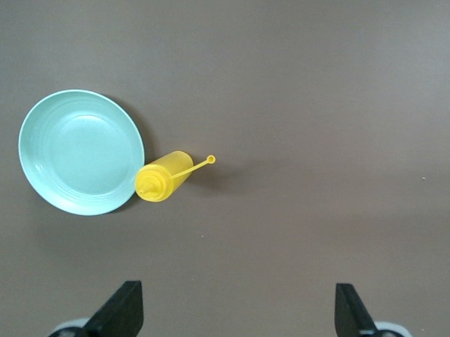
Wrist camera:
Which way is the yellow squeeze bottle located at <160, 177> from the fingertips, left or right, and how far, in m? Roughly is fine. Looks like 0.11 m to the left.
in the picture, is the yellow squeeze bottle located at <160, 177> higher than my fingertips Yes.
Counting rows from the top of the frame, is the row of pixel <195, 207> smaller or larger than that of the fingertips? The row number is smaller for pixel <195, 207>.
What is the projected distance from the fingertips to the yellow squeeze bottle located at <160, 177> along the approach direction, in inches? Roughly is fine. 9 in in the pointing direction.
